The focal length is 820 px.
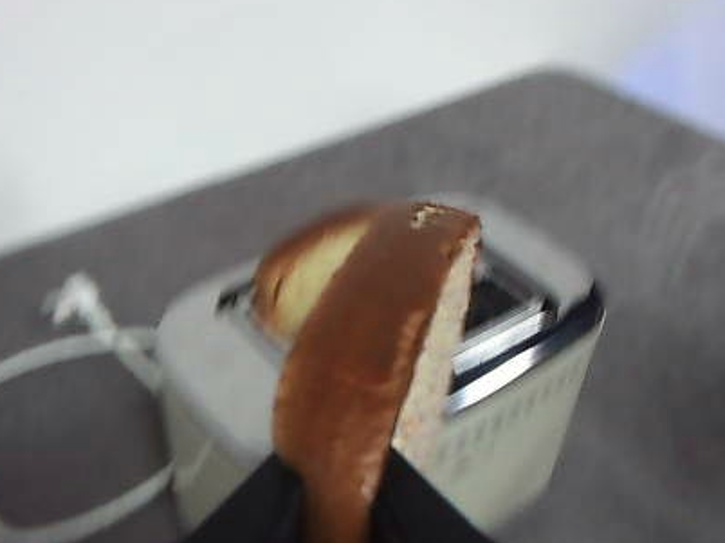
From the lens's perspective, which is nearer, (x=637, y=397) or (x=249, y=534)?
(x=249, y=534)

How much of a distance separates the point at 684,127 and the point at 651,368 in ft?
1.46

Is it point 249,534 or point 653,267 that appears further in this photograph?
point 653,267

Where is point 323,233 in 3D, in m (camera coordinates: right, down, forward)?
(-0.021, -0.020, 0.436)

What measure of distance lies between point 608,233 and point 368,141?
29.5 centimetres

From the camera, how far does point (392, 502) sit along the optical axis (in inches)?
4.09

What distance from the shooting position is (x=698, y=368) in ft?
2.27

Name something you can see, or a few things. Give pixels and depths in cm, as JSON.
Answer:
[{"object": "bread", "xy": [367, 383], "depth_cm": 10.4}]

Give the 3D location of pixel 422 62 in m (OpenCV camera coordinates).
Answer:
(0.072, -0.252, 0.998)

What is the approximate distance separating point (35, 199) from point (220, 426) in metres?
0.47

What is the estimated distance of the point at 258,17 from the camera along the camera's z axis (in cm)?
81.6

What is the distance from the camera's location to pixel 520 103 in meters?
1.06

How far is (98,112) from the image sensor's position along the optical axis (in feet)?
2.49

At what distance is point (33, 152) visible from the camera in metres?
0.74

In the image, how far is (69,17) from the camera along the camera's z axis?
0.70 m

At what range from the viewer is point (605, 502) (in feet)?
1.91

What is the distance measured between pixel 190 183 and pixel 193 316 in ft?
1.49

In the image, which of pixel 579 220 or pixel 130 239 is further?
pixel 579 220
